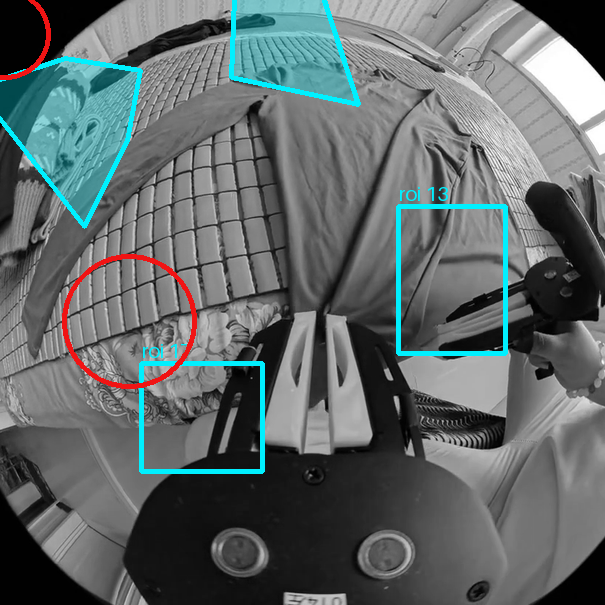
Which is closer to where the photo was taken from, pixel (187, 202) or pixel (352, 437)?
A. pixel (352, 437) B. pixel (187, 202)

A. pixel (352, 437)

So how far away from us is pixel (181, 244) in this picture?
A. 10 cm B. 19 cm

B. 19 cm

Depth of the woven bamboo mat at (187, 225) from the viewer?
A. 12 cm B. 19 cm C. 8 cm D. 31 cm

B. 19 cm

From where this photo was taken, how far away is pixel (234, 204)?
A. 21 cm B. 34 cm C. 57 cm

A. 21 cm

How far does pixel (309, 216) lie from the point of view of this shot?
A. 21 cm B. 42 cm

A. 21 cm

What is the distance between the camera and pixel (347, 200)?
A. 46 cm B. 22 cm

B. 22 cm

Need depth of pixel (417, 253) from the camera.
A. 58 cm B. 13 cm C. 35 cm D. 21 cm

D. 21 cm

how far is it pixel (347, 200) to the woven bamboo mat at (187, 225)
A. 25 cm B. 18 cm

B. 18 cm

